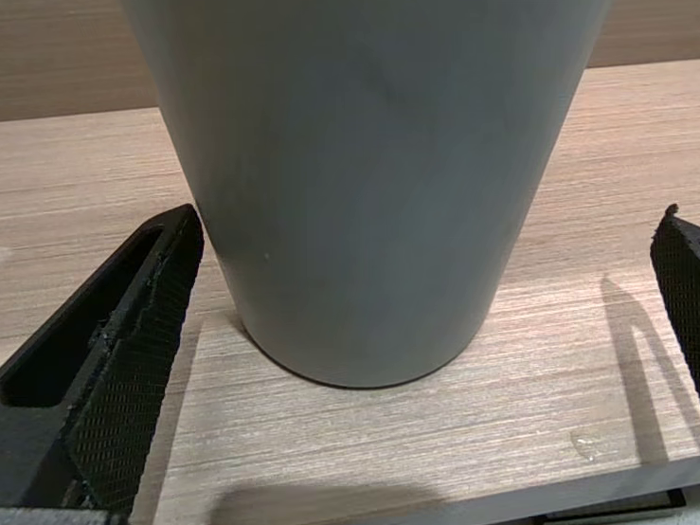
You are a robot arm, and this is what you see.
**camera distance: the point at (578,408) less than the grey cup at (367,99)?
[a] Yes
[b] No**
b

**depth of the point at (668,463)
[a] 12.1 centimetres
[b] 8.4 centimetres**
a

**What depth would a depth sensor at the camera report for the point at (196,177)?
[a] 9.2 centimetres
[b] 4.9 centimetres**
a

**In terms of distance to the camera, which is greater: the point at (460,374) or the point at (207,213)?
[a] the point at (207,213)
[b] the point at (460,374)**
b

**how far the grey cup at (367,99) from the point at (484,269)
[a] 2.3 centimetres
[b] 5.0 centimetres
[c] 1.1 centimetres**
b

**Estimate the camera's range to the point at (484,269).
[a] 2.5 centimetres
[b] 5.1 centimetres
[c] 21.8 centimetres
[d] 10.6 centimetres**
d

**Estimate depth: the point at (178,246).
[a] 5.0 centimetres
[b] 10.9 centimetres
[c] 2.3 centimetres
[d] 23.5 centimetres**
b

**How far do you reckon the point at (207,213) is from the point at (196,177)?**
0.8 centimetres.

